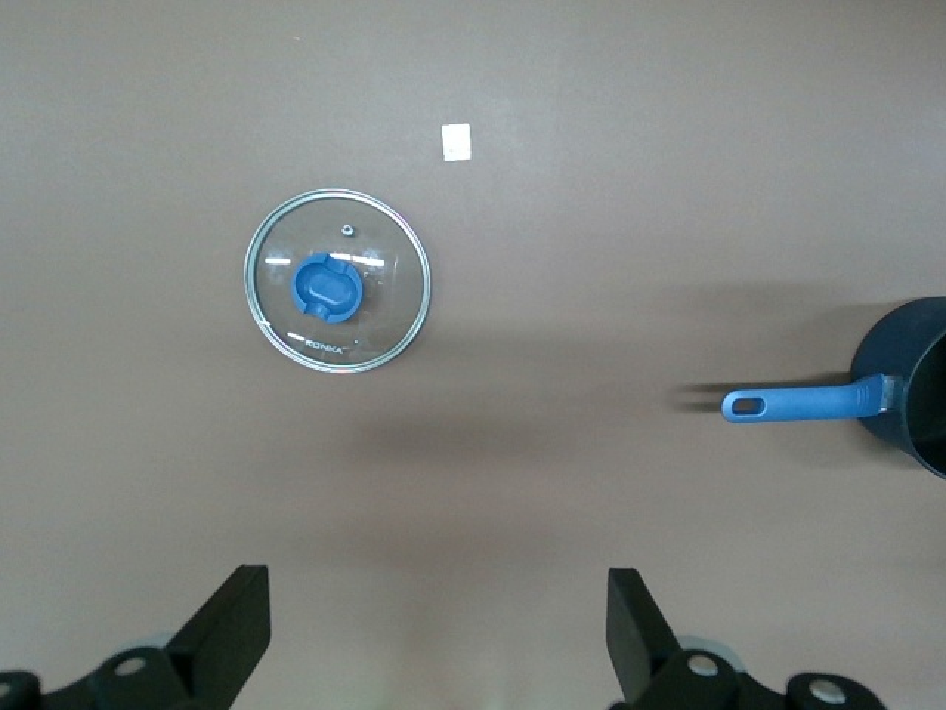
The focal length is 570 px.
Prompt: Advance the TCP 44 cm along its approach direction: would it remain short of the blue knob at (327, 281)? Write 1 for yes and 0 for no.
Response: 0

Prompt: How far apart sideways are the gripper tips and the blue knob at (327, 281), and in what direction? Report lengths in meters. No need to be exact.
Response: Roughly 0.12 m to the left.

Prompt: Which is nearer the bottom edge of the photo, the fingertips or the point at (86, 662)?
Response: The point at (86, 662) is closer to the bottom edge than the fingertips.

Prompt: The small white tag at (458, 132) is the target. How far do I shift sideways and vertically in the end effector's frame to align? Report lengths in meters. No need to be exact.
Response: The gripper should go 0.01 m to the left and 0.23 m up.

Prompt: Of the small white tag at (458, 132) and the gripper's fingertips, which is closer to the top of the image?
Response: The small white tag at (458, 132) is nearer the top of the image than the gripper's fingertips.

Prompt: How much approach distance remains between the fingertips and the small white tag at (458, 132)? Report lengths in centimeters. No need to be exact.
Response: The small white tag at (458, 132): 37 cm.

